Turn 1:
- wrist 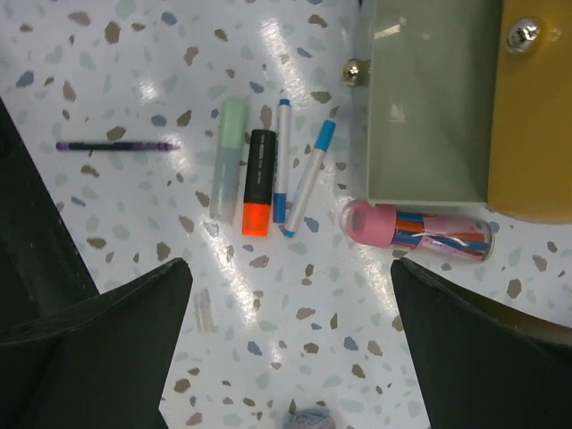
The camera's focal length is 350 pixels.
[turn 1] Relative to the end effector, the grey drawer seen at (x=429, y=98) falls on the right.
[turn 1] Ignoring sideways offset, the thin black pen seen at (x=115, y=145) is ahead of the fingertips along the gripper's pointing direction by 20cm.
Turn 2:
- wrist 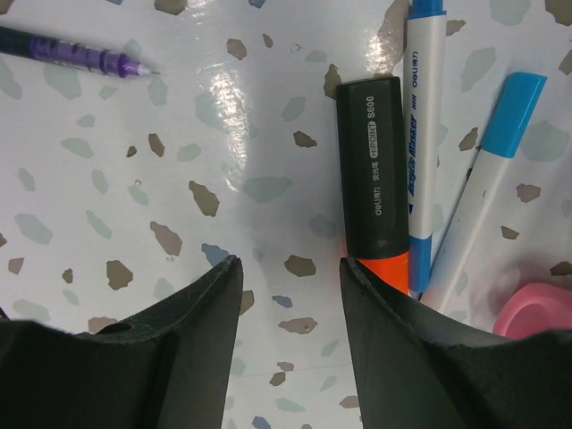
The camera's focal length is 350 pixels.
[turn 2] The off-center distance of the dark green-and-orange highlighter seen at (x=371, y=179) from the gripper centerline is 3cm to the right.
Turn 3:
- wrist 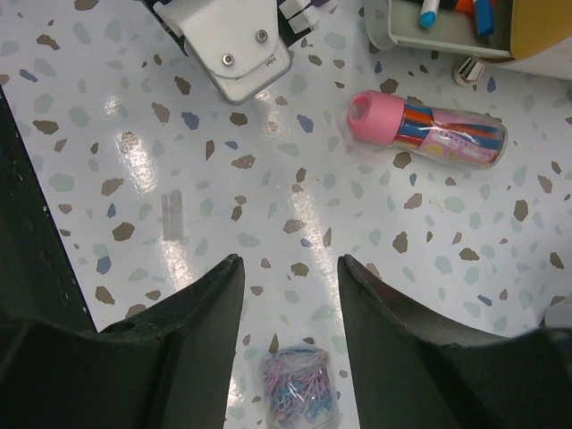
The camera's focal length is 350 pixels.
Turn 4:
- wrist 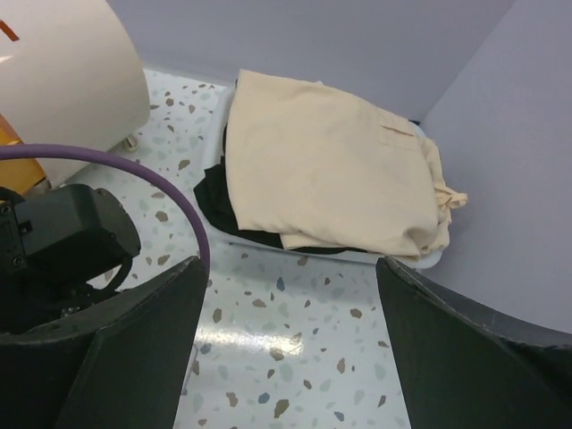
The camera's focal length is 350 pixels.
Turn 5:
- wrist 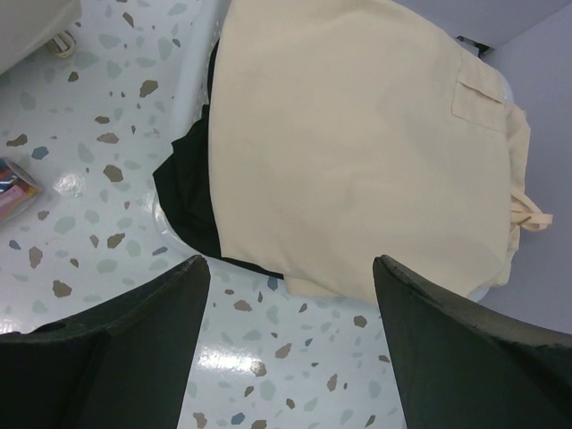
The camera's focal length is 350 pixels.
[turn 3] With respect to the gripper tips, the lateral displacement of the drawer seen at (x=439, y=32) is 13cm to the right.
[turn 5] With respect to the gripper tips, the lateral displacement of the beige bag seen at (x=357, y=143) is 5cm to the right.
